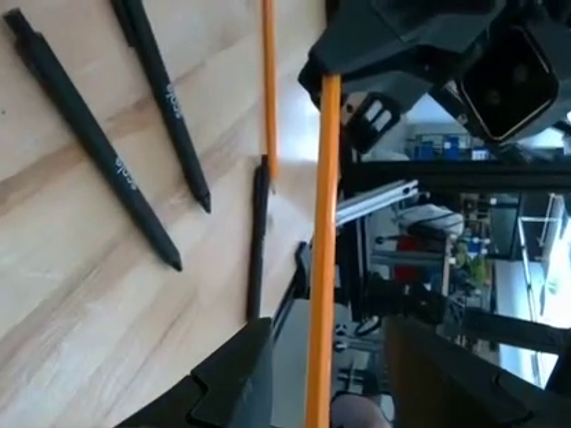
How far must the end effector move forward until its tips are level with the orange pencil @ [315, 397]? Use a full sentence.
To be level with the orange pencil @ [315, 397], the gripper must still advance 18mm.
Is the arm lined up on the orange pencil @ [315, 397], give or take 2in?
yes
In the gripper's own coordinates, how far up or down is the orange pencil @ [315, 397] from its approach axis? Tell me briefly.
You'd move 34mm down.
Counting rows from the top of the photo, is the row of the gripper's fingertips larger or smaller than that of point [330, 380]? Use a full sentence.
The row number is smaller for the gripper's fingertips.
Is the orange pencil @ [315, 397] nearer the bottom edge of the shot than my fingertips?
Yes.
